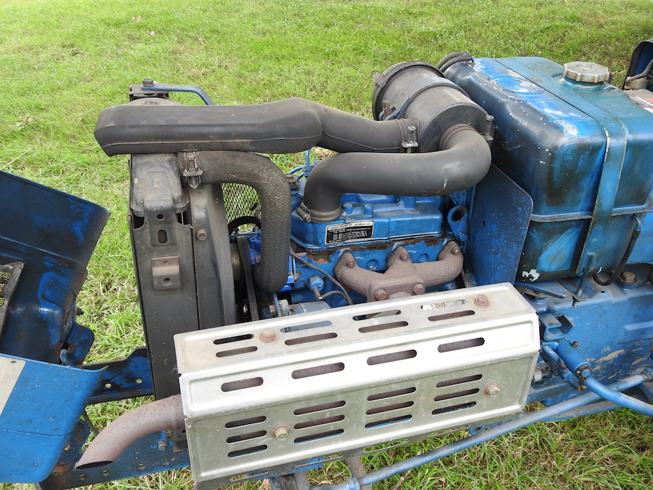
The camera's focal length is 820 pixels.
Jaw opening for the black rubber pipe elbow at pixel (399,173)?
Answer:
Best guess: 0.2ft.
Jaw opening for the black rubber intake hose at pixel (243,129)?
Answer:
Best guess: 0.2ft.
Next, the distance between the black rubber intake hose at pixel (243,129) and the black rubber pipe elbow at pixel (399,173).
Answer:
Around 0.8ft, point to point.
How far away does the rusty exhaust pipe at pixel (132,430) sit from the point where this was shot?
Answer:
Its depth is about 3.8ft.
